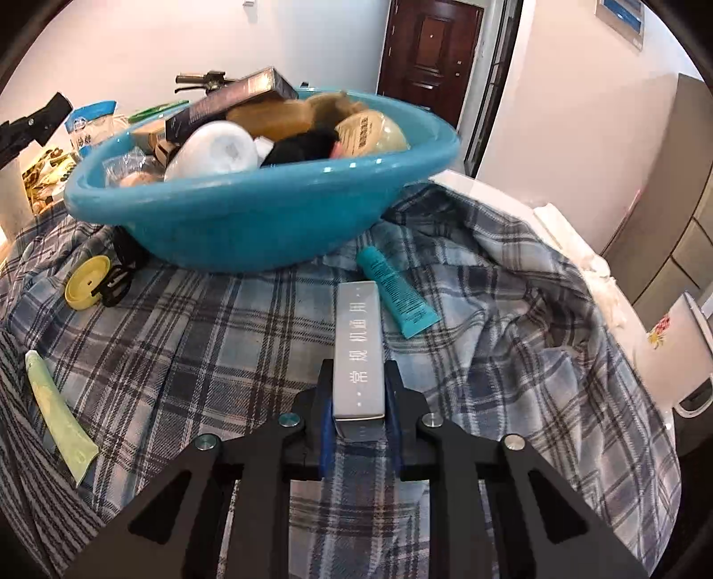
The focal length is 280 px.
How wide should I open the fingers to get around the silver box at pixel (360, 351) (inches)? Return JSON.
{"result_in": 0.7}
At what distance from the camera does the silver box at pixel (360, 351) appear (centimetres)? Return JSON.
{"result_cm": 10.7}
